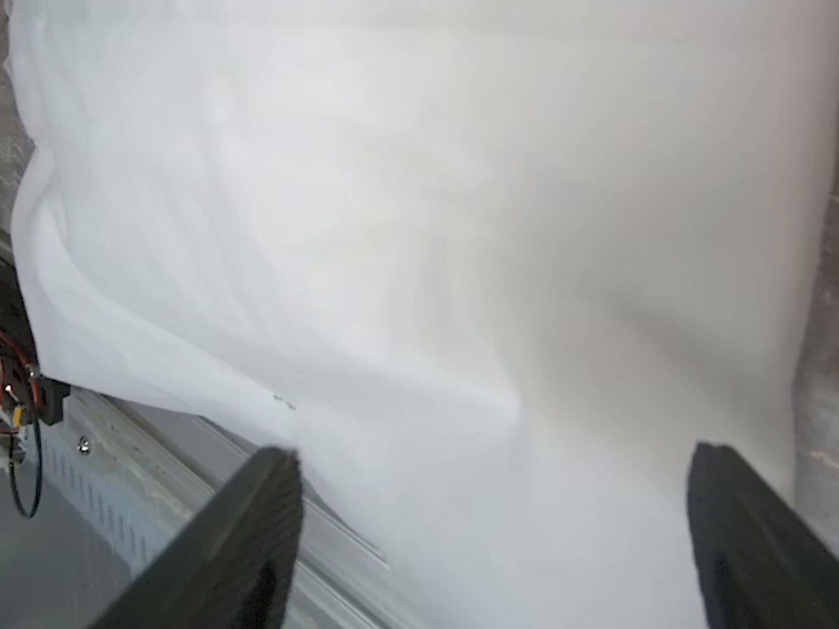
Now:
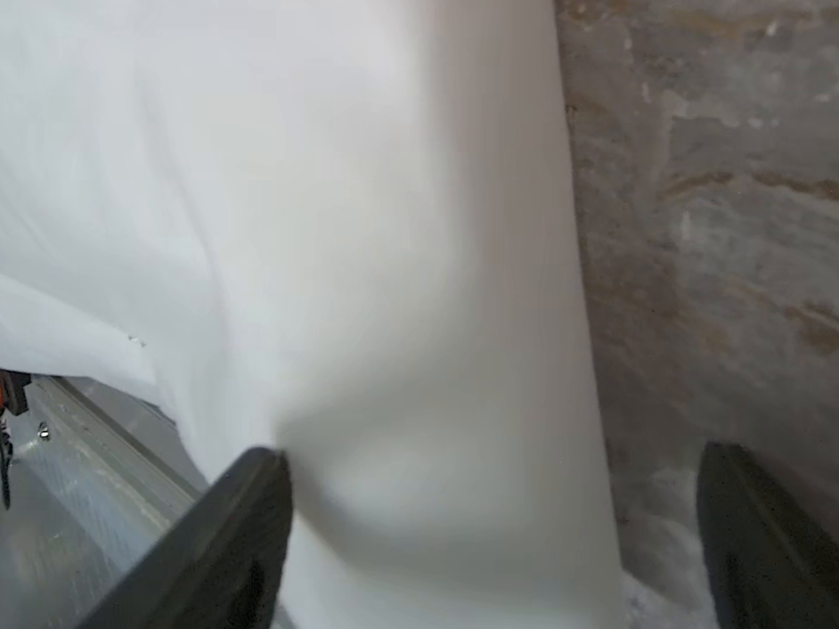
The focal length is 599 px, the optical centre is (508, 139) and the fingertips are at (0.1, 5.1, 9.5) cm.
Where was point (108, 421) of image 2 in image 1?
[163, 443]
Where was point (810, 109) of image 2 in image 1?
out of view
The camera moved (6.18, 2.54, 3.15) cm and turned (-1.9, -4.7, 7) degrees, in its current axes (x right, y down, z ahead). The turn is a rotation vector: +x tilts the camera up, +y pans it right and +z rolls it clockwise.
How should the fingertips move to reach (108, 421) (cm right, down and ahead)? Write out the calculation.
Match in image 1: (163, 443)
Lens distortion: small
With the camera's turn undone = (163, 443) rotated by (1.9, 4.7, -7) degrees = (266, 442)
Parallax in x = 266 - 108 = 158 px
Pixels from centre = 266 - 508 = -242 px
Depth = (focal length · move right - pixels from centre · move ahead) / parallax = (599 · 6.18 - (-242) · 3.15) / 158 = (3701.82 - (-762.3)) / 158 = 4464.12 / 158 = 28.3 cm
Right of the camera ≈ -18.9 cm
Down from the camera ≈ 12.4 cm
Offset = (right, down, depth) - fingertips = (-18.9, 12.4, 28.3) - (0.1, 5.1, 9.5) = (-19.0, 7.3, 18.8) cm
Between the fingers? no
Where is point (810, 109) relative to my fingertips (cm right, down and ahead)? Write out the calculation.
Match in image 1: out of view, so can't triangulate
Depth ≈ 8.1 cm
Right of the camera = (x - centre x) · depth / focal length = (810 - 508) · 8.1 / 599 = 4.1 cm
Down from the camera = (y - centre y) · depth / focal length = (109 - 139) · 8.1 / 599 = -0.4 cm
Offset = (right, down, depth) - fingertips = (4.1, -0.4, 8.1) - (0.1, 5.1, 9.5) = (4.0, -5.5, -1.4) cm
Between the fingers? no
